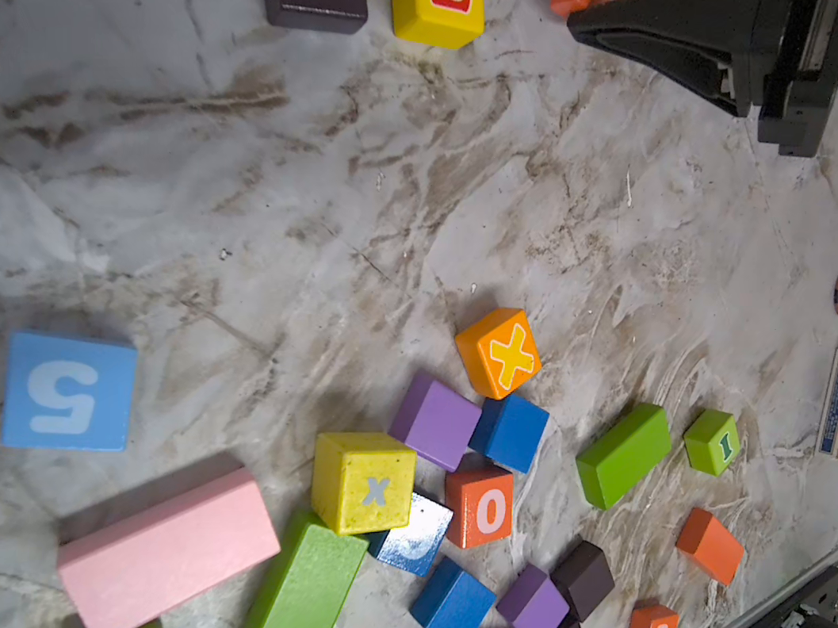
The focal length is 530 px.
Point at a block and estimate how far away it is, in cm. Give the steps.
Location: (69, 393)
Edge pixels: (63, 449), (75, 338)
Span in pixels = sqrt((75 - 63)^2 + (449 - 338)^2) = 112 px
Actual span ≈ 3.0 cm
Distance from the camera = focal length * actual span / span in pixels = 530 * 3.0 / 112 = 14.2 cm
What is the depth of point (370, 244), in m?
0.211
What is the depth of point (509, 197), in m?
0.244
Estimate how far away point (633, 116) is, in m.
0.279
